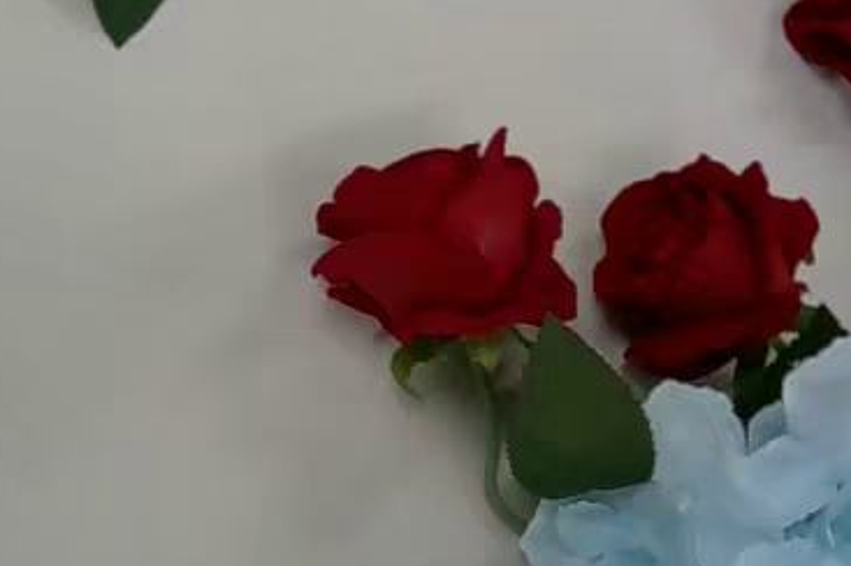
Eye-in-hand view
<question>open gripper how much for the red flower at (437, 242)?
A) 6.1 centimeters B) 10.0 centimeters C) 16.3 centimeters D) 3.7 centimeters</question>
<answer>A</answer>
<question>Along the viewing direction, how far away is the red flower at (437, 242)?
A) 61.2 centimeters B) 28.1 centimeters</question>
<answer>B</answer>
